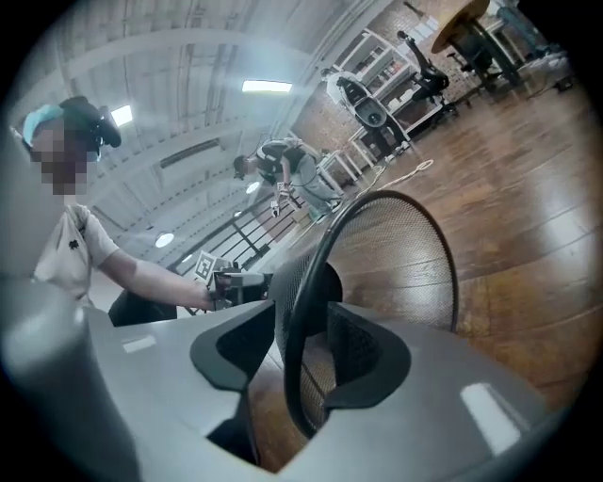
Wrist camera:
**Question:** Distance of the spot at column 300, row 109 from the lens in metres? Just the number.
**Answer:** 3.11

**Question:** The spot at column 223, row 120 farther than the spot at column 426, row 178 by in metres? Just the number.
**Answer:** 1.81

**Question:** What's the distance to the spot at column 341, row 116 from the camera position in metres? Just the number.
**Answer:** 2.78

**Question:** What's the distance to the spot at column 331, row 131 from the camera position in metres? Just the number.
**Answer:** 3.13

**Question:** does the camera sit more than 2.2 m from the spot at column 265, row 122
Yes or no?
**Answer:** yes

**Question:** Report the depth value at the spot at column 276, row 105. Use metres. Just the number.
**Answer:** 2.91

